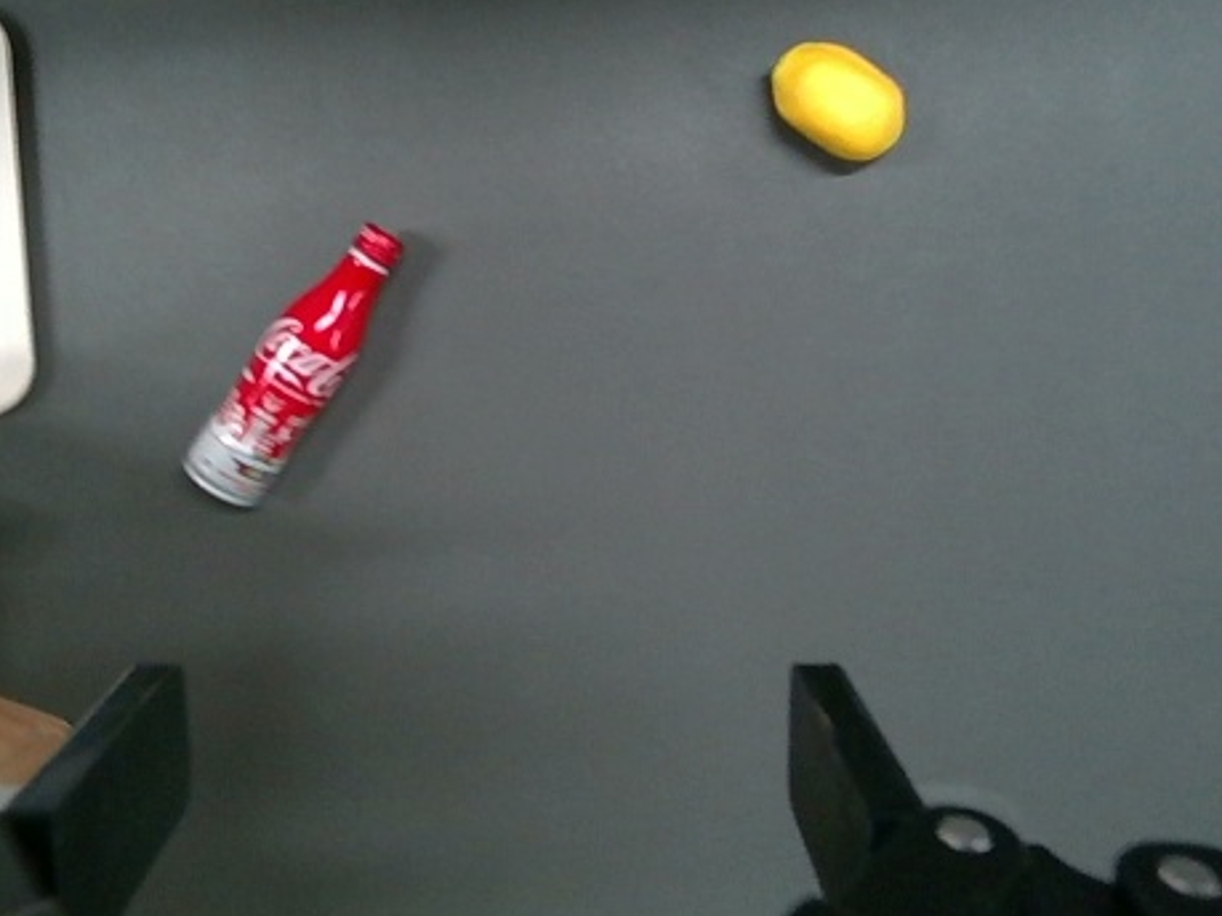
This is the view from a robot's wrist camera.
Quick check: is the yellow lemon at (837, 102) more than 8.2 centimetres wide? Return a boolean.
False

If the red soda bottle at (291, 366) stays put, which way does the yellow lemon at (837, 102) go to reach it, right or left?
Left

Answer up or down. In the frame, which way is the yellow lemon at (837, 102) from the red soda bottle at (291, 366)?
Up

